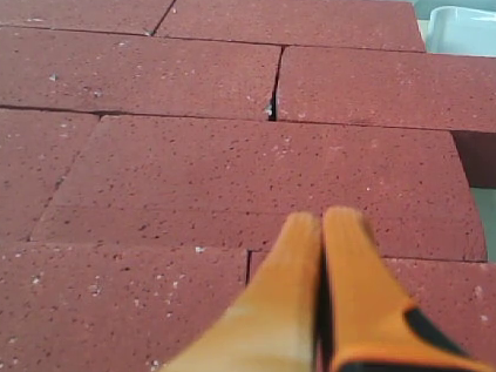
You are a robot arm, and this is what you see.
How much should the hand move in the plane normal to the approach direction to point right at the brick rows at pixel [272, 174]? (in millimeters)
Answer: 30 millimeters to the left / 90 millimeters down.
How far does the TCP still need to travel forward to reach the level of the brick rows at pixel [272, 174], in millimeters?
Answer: 209 millimeters.
